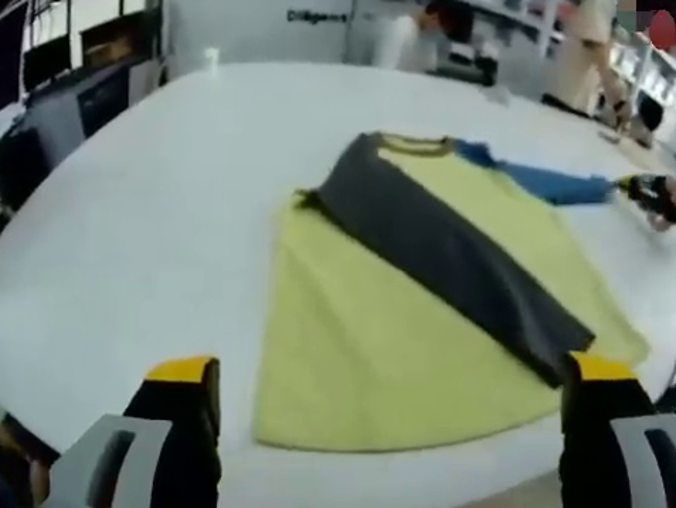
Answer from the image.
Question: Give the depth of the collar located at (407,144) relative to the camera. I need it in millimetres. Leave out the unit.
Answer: 454

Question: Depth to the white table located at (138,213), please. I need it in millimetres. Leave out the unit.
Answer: 303

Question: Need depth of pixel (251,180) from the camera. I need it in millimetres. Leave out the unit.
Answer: 357

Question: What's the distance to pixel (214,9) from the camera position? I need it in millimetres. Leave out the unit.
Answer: 1783

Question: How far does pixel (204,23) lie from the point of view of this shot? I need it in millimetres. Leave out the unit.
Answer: 1846

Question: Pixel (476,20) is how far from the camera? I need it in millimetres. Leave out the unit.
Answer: 1986

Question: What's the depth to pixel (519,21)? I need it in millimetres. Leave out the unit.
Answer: 1892

